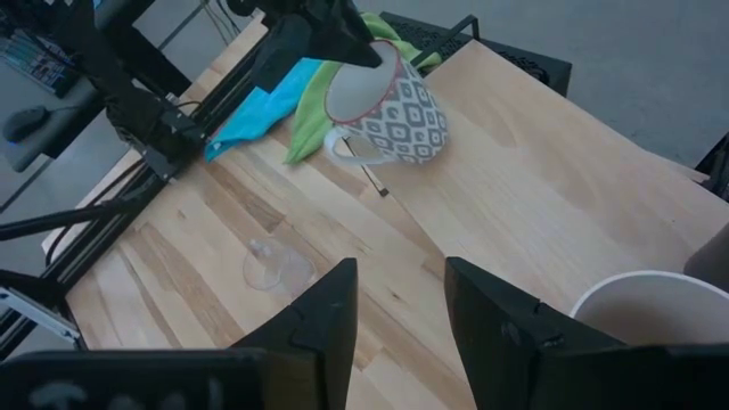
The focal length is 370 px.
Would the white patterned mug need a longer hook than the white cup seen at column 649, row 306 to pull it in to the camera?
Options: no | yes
yes
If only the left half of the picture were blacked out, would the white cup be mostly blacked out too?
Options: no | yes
no
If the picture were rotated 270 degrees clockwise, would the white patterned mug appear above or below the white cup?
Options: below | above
below
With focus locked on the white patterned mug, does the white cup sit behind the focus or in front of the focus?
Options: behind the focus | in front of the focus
in front of the focus
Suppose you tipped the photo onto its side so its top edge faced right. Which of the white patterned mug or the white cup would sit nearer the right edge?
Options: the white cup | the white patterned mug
the white patterned mug
